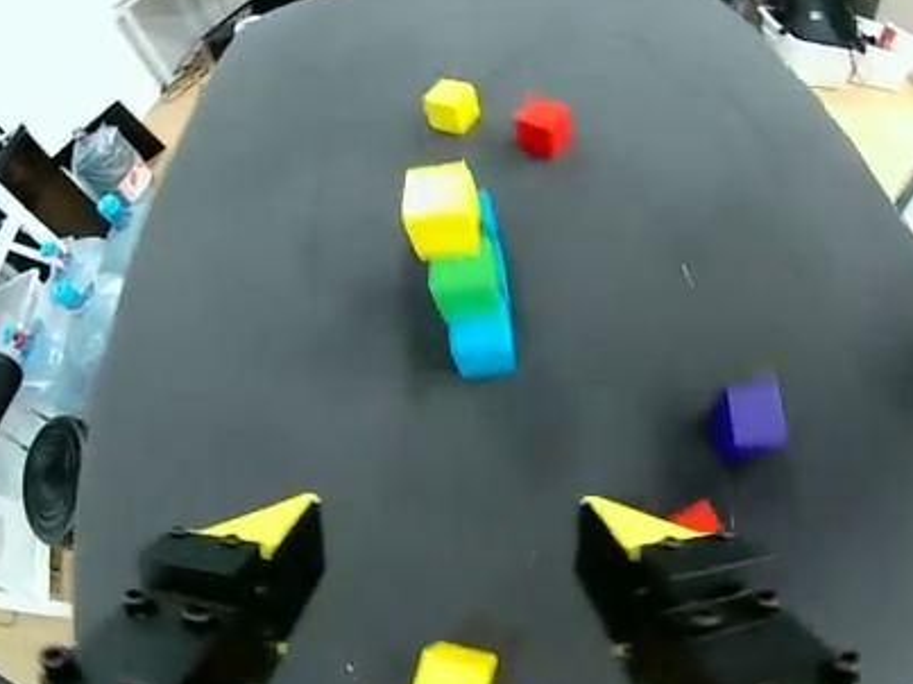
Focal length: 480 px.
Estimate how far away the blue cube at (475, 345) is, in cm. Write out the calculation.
True span ≈ 3.1 cm
Opposite edges: (452, 349), (513, 339)
Span in pixels = √((513 − 452)² + (349 − 339)²) = 62 px
Depth = focal length × true span / span in pixels = 480 × 3.1 / 62 = 24.0 cm
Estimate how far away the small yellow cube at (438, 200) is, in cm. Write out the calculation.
True span ≈ 4.3 cm
Opposite edges: (435, 166), (445, 254)
Span in pixels = √((445 − 435)² + (254 − 166)²) = 89 px
Depth = focal length × true span / span in pixels = 480 × 4.3 / 89 = 23.2 cm
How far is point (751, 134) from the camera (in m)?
0.309
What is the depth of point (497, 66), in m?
0.407
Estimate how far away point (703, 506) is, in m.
0.179
